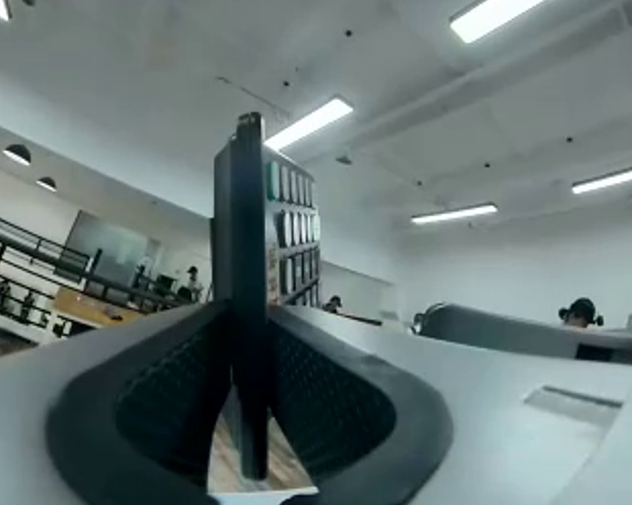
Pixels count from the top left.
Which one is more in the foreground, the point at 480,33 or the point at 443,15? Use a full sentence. Comparing the point at 480,33 and the point at 443,15, the smaller distance from the camera belongs to the point at 480,33.
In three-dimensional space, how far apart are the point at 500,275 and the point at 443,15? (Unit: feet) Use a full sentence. The 3D distance between the point at 500,275 and the point at 443,15 comes to 13.3 feet.
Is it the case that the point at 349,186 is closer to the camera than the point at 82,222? Yes.
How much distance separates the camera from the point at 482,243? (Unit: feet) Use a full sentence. By my estimate, the point at 482,243 is 16.9 feet from the camera.
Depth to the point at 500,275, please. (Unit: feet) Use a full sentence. The point at 500,275 appears at a camera distance of 15.9 feet.
